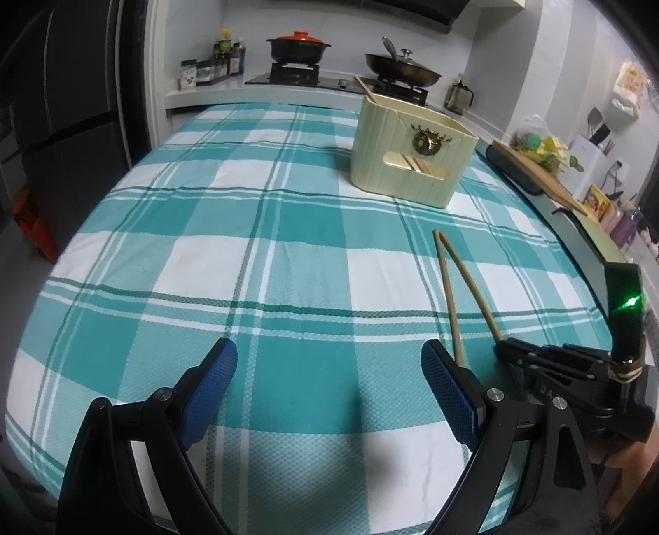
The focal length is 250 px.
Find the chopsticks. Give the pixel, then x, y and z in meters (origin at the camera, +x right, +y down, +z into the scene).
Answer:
(447,288), at (0.121, 0.016, 0.235)

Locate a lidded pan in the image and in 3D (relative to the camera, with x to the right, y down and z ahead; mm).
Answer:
(402, 70), at (270, -726, 670)

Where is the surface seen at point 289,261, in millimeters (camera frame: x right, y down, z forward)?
(-34, -10, 229)

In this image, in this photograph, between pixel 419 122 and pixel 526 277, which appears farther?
pixel 526 277

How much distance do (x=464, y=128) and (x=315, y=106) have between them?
49.1 cm

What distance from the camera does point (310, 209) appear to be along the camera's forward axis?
288 mm

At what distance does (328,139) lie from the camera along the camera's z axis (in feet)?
1.503

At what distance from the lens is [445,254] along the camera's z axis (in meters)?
0.274

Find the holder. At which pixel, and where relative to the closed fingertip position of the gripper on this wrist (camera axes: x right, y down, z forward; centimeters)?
(412, 161), offset (11.3, -18.2, 16.9)

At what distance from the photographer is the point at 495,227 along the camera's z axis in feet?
1.149

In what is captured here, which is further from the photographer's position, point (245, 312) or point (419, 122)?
point (419, 122)

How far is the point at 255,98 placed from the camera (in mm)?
591

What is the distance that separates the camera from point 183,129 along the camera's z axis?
447 mm

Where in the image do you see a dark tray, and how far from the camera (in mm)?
(511, 169), 509 mm

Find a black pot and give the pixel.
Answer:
(299, 47)

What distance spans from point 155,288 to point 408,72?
38.96 inches

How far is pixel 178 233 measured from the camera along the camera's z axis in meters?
0.232

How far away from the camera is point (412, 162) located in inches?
11.87

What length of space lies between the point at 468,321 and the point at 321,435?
0.553ft

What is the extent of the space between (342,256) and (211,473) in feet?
0.702

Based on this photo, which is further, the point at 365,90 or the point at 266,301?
the point at 365,90

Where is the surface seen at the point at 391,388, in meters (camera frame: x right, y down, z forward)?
(0.046, 0.083, 0.164)
